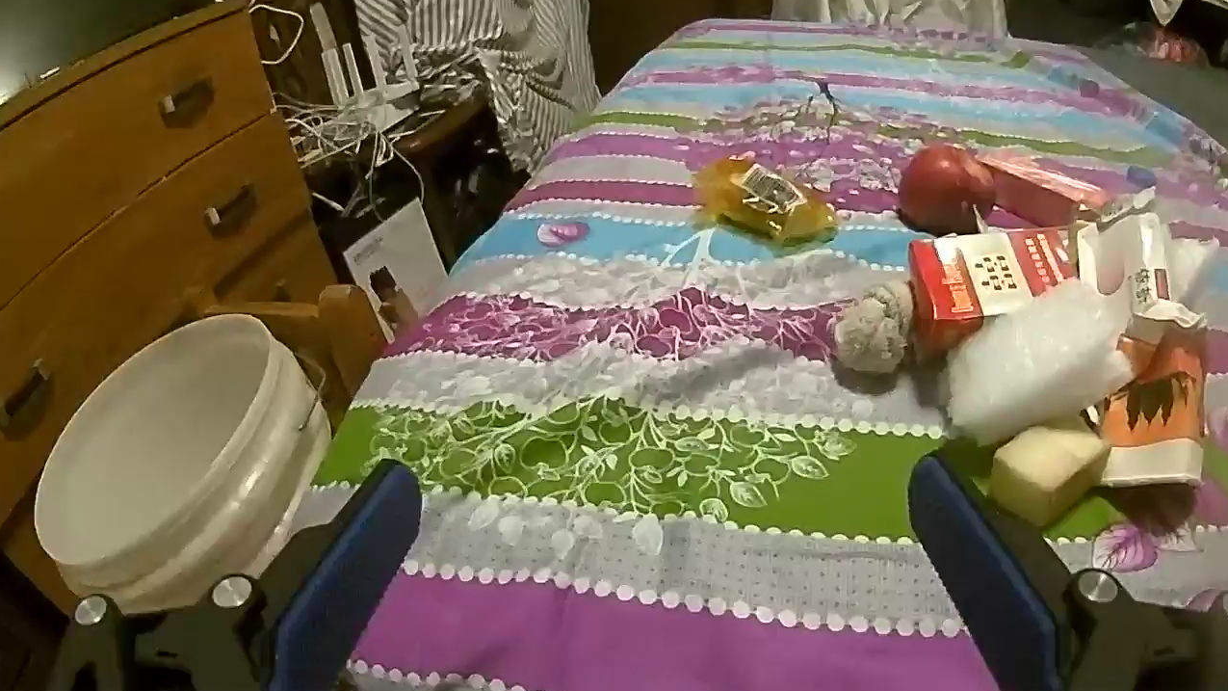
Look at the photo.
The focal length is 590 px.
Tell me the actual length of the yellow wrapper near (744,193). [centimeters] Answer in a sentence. I'd guess 11.4 centimetres.
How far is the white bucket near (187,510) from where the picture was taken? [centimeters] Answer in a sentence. The white bucket near (187,510) sits about 21.8 centimetres away.
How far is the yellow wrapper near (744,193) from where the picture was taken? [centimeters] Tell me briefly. About 43.6 centimetres from the camera.
